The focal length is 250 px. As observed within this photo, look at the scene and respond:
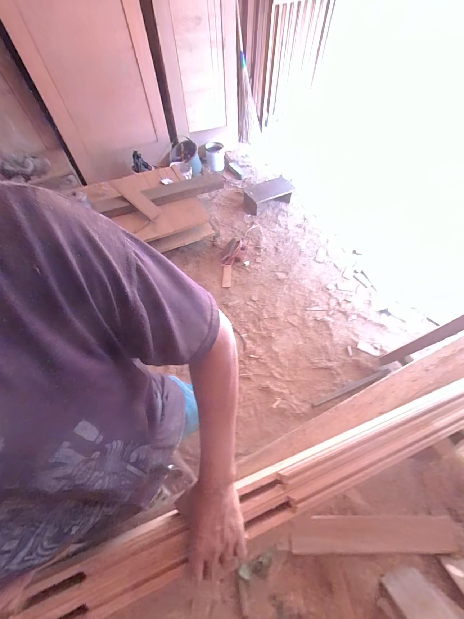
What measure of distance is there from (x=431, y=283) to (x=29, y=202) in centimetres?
208.8

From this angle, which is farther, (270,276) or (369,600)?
(270,276)

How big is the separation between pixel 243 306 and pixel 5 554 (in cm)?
141.0

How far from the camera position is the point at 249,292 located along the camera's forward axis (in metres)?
1.635

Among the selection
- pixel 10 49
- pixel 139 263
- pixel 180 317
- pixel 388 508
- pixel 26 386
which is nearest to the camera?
pixel 26 386

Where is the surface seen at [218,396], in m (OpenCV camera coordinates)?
(-0.020, 0.131, 0.378)

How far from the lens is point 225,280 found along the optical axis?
167.6 cm

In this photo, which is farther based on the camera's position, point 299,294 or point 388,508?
point 299,294

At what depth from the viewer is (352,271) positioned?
5.653 ft

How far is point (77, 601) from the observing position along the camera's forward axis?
0.356 metres

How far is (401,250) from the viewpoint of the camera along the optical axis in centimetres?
173.1

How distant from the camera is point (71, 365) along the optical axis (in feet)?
0.621

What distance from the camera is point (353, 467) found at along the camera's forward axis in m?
0.463

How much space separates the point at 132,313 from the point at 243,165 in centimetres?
241.8

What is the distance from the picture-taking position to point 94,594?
14.18 inches

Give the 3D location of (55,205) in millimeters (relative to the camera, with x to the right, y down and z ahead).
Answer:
(-118, -70, 172)

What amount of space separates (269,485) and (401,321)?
1.407m

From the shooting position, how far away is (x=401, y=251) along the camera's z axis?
1735 millimetres

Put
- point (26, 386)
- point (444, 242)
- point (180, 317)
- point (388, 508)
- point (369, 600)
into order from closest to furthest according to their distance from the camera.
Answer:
point (26, 386) → point (180, 317) → point (369, 600) → point (388, 508) → point (444, 242)

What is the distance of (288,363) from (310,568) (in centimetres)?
82.1

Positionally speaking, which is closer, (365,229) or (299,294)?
(299,294)

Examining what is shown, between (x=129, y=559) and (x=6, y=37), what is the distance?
2.247 m

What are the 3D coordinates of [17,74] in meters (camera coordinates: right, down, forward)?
(-1.165, -1.280, 1.409)
